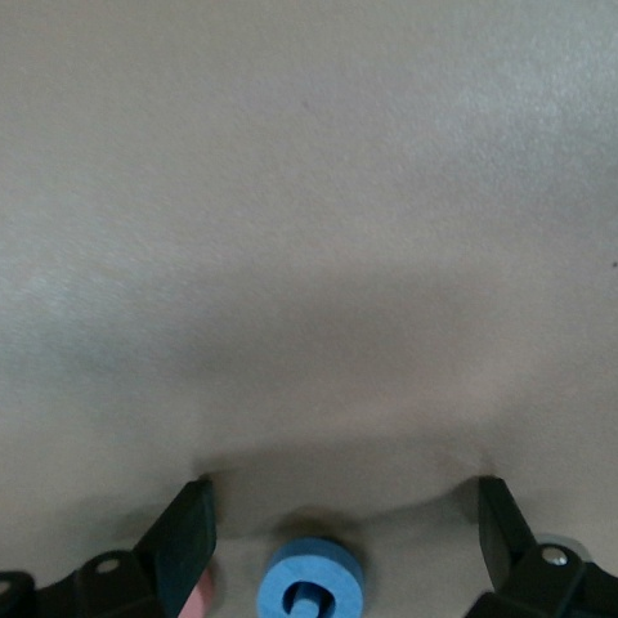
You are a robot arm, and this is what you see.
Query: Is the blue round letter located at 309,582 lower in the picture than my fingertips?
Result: Yes.
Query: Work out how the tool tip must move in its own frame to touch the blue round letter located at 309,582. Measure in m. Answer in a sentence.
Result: The TCP reaches the blue round letter located at 309,582 after a tool-frame translation of 0.010 meters to the left, 0.020 meters down and 0.018 meters back.
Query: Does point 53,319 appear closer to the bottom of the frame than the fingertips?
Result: No.
